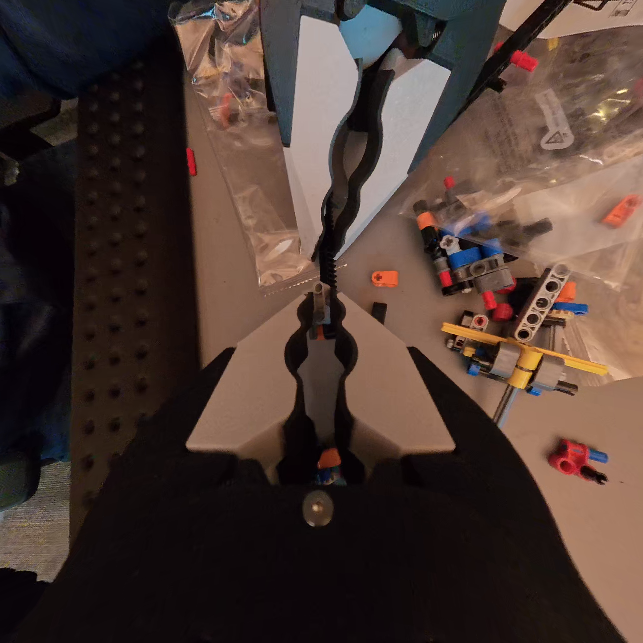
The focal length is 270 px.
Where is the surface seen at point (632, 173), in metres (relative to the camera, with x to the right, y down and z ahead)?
(0.157, -0.075, 0.137)

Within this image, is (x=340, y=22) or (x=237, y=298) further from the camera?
(x=237, y=298)

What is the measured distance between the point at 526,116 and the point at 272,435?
0.709 ft

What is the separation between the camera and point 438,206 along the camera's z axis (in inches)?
5.80

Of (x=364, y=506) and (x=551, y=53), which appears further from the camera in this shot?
(x=551, y=53)

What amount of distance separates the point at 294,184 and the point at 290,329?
0.254 feet

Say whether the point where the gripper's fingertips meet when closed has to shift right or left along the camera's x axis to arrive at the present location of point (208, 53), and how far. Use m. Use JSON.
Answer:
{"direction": "left", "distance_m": 0.078}

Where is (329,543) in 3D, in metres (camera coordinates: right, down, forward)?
(0.001, 0.037, 0.045)

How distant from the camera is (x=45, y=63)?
217 mm

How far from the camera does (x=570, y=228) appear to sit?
5.67 inches

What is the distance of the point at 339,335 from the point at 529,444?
11.8 centimetres

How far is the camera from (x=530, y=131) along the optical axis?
15.5 centimetres

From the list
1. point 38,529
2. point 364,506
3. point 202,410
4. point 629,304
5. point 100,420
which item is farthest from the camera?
point 38,529

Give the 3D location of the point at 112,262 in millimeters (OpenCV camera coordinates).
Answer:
(-153, -43, 198)

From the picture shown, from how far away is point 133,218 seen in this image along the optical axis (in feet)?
0.653

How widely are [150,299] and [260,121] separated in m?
0.159

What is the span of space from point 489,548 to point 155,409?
18.0 cm

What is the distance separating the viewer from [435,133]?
0.128 meters

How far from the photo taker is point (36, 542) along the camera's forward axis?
1.044m

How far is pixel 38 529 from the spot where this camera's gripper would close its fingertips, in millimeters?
1645

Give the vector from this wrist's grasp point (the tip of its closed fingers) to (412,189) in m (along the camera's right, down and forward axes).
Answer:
(0.057, -0.069, 0.019)

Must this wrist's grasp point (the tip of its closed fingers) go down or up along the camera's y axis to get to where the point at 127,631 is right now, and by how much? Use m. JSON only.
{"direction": "down", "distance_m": 0.057}

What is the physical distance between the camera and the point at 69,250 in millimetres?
317

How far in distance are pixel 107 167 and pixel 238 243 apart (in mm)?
128

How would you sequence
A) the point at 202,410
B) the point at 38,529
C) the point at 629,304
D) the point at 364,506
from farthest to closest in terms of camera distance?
1. the point at 38,529
2. the point at 629,304
3. the point at 202,410
4. the point at 364,506

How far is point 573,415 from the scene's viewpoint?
13.4 centimetres

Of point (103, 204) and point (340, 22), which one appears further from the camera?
point (103, 204)
